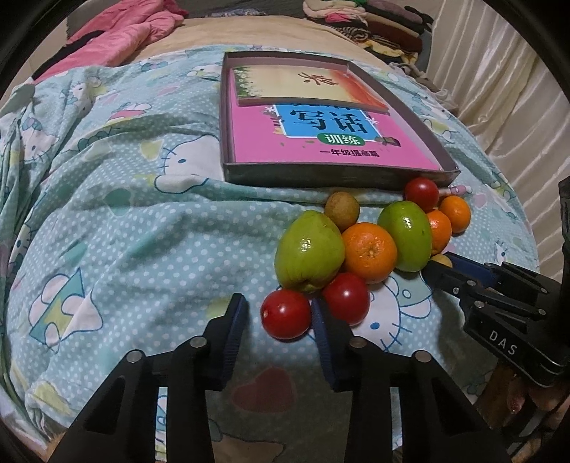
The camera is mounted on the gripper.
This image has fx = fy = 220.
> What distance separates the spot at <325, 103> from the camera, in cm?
Approximately 22.3 centimeters.
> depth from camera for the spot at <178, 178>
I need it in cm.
I'd say 12.6 centimeters.
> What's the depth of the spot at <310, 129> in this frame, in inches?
7.8 inches from the camera.
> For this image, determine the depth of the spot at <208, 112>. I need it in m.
It's roughly 0.188 meters from the lens.
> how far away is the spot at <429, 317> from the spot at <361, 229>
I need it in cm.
Around 9.0 centimeters.
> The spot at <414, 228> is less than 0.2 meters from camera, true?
Yes
